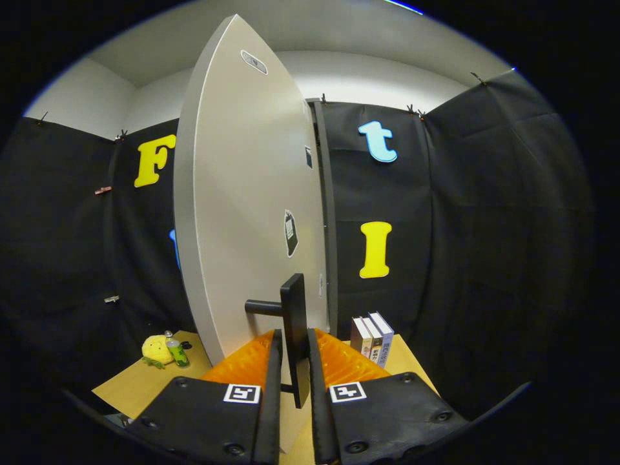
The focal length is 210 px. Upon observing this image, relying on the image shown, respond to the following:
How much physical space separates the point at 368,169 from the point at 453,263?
2.005ft

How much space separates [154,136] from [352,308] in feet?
4.594

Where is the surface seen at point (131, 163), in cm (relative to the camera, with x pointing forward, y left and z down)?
(75.3, 91.8, -43.7)

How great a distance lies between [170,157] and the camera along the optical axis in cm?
78.6

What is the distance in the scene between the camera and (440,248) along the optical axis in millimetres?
838

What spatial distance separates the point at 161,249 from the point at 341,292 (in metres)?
0.864

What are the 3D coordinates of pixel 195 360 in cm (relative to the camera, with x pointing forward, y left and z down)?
(61.1, 45.5, 59.5)

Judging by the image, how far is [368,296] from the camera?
906 mm

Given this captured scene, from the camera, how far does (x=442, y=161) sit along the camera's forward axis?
0.807 metres

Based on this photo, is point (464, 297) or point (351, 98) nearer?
point (464, 297)

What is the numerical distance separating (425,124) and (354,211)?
0.690 m

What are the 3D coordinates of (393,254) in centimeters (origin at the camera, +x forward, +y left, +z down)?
(89.4, -37.6, 10.7)

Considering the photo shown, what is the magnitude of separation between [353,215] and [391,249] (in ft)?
0.809

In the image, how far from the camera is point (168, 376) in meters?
0.469

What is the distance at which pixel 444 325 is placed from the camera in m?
0.771

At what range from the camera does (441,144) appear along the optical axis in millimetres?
790

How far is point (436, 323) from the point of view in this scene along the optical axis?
2.648ft

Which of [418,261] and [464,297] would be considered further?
[418,261]

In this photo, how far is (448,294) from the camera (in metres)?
0.785

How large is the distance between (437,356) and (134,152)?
199.0cm
